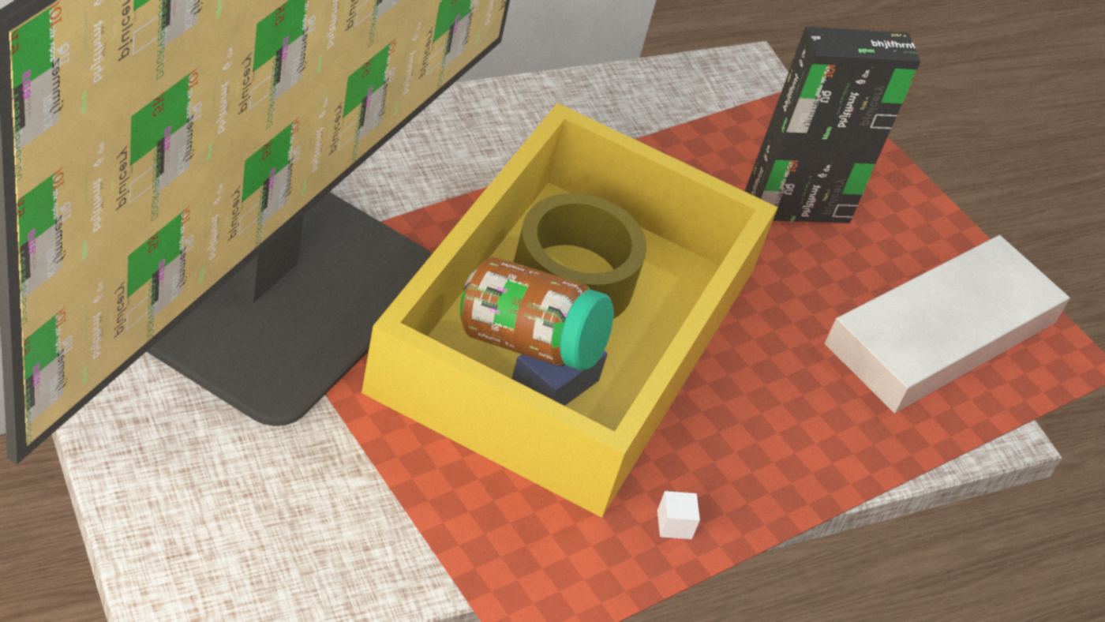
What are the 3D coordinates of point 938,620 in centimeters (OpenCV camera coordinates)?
(45.0, 36.0, 209.3)

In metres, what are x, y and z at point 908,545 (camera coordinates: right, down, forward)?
(0.427, 0.282, 2.159)

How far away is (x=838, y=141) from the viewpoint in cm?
147.4

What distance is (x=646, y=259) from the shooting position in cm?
147.1

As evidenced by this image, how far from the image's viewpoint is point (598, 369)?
1.354m

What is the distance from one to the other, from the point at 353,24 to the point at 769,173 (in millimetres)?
421

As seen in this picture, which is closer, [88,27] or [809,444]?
[88,27]

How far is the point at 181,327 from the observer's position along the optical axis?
1321mm

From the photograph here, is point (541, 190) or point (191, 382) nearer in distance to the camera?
point (191, 382)

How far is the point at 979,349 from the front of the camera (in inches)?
56.45

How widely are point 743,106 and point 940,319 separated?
0.301m

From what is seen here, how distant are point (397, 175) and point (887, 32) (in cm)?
41.5

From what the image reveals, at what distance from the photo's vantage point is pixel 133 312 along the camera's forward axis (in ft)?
3.806

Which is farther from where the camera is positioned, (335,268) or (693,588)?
(693,588)

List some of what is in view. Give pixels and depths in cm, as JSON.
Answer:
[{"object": "box", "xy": [945, 322], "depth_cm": 144.5}]

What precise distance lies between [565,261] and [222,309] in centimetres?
28.2

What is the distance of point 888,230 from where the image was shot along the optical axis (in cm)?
155.5

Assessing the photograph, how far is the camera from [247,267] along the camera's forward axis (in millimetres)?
1327
